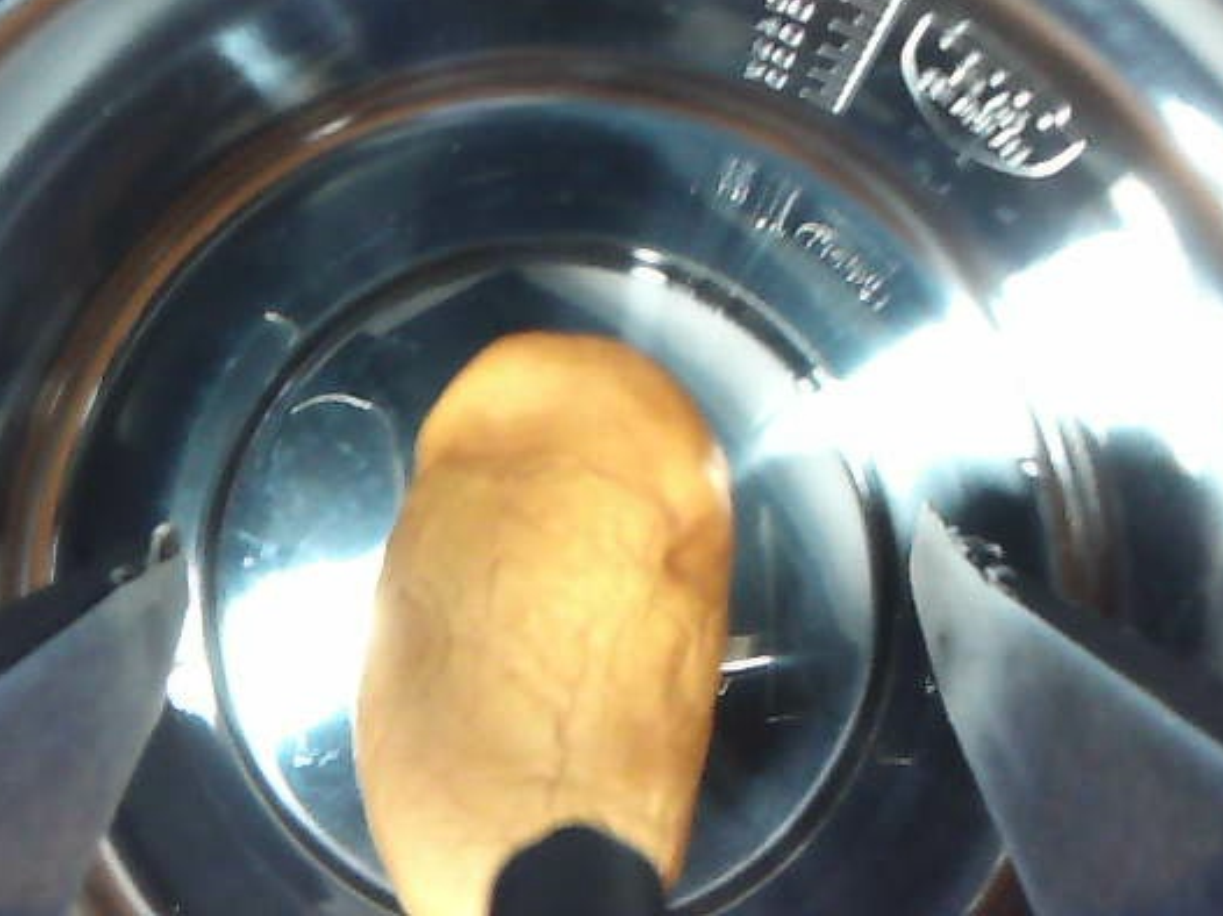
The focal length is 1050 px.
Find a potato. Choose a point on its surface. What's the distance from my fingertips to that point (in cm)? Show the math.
Where the fingertips would meet: pixel (559, 556), depth ≈ 13.4 cm
Potato: pixel (538, 684), depth ≈ 10.0 cm
Forward = object depth - fingertip depth = 10.0 - 13.4 = -3.4 cm
Right of the fingertips ≈ -0.2 cm
Down from the fingertips ≈ 0.5 cm
Distance = sqrt(forward^2 + right^2 + down^2) = sqrt((-3.4)^2 + (-0.2)^2 + 0.5^2) = 3.4 cm
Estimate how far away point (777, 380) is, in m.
0.179
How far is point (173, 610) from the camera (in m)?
0.106
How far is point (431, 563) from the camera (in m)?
0.109
